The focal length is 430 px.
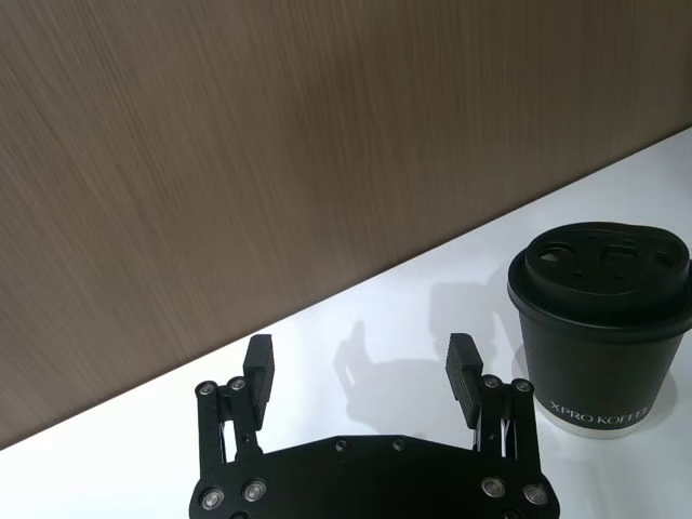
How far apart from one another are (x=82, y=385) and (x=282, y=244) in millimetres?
202

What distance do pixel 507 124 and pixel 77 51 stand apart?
38.5 centimetres

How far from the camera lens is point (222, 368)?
362mm

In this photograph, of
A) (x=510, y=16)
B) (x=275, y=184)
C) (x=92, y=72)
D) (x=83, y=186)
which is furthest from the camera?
(x=510, y=16)

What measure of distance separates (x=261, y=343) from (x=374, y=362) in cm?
18.4

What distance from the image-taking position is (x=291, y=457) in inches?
4.61

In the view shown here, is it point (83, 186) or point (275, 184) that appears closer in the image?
point (83, 186)

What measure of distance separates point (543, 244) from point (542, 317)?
50 mm

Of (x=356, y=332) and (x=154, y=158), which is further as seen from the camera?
(x=356, y=332)

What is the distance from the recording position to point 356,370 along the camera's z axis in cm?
33.9

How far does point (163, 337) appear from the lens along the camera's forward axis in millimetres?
365

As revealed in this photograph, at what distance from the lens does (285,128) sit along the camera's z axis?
0.341m

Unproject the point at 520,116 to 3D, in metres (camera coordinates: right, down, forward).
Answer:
(0.187, -0.155, 0.450)

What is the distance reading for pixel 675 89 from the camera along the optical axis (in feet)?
1.810

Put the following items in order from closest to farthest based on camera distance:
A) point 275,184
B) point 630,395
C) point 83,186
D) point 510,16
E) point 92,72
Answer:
1. point 630,395
2. point 92,72
3. point 83,186
4. point 275,184
5. point 510,16

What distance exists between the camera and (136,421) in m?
0.318

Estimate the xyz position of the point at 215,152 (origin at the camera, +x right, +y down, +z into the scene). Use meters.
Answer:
(-0.099, -0.083, 0.324)

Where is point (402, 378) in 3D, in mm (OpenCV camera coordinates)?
(44, 88, 321)

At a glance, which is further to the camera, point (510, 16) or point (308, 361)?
point (510, 16)

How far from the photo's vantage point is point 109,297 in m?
0.334

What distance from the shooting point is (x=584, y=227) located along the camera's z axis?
23.9 centimetres

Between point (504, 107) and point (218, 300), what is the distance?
34.1 centimetres

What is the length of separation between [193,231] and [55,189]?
0.314 feet
